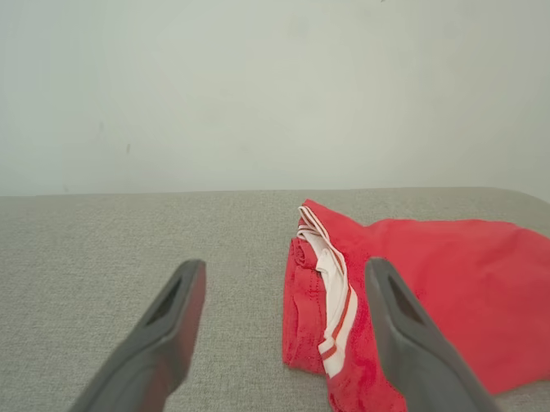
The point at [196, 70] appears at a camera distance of 56.9 centimeters.
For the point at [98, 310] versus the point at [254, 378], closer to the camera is the point at [254, 378].
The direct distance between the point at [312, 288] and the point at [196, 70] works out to 40.3 centimeters.
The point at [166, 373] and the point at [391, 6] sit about 56.0 centimeters from each other.
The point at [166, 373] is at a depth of 7.9 centimeters.
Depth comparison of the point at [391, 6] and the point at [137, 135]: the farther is the point at [137, 135].
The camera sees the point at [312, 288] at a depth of 27.6 centimeters.
